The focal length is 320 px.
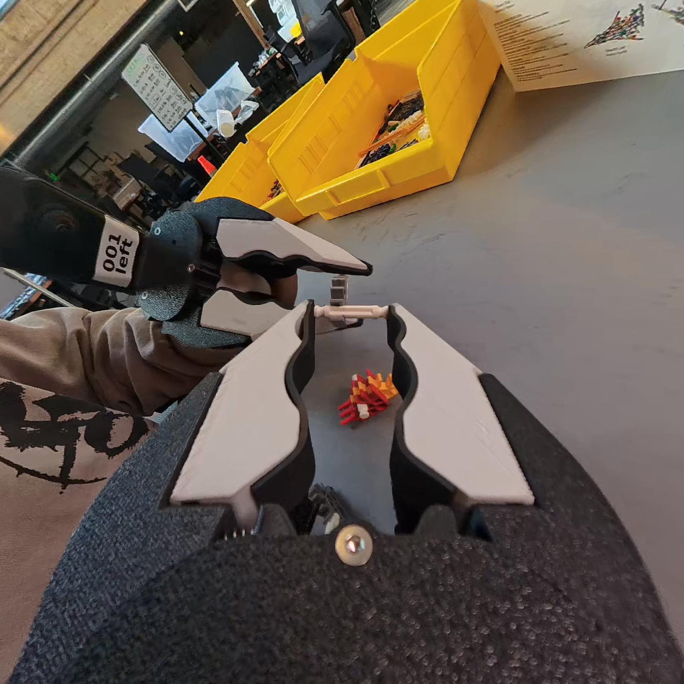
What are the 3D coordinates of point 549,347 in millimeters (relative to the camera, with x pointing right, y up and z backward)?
(114, -3, -172)

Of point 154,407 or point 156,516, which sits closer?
point 156,516

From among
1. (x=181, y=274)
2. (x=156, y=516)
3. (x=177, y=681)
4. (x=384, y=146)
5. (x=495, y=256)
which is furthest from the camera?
(x=384, y=146)

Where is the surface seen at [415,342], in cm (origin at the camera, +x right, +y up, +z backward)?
(2.5, 0.0, -10.8)

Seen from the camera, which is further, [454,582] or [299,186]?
[299,186]

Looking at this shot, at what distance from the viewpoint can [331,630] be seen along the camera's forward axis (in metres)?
0.04

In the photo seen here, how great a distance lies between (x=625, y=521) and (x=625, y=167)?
0.22 metres

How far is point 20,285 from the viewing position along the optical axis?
2.43m

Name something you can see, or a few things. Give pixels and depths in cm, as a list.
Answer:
- grey table [572, 288]: 18.2 cm
- short white rod [360, 312]: 14.4 cm

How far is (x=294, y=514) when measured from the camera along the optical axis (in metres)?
0.19

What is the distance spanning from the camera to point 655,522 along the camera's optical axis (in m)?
0.11

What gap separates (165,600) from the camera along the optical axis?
0.05 m

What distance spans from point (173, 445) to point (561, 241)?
9.44 inches

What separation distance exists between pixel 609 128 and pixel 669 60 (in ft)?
0.20

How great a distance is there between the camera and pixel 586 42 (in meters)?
0.25

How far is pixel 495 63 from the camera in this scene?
0.38m

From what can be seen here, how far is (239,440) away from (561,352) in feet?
0.55

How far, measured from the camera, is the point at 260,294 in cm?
22.7
